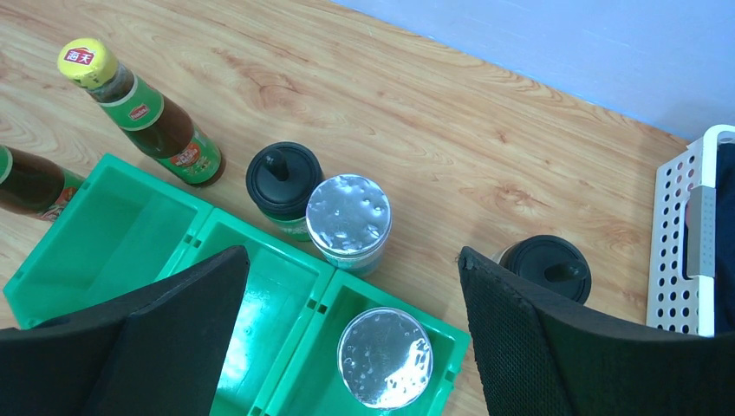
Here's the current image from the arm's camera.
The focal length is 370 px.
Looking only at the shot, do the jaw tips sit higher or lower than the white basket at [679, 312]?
In the shot, the jaw tips appear higher than the white basket at [679, 312].
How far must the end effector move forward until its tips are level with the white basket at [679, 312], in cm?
The white basket at [679, 312]: 5.7 cm.
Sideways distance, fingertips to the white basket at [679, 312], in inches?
Approximately 11.1 in right.
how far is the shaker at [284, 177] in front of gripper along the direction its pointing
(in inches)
4.9 in in the pointing direction.
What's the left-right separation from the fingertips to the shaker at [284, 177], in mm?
57 mm left.
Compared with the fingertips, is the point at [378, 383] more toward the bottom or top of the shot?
The point at [378, 383] is nearer the bottom of the shot than the fingertips.
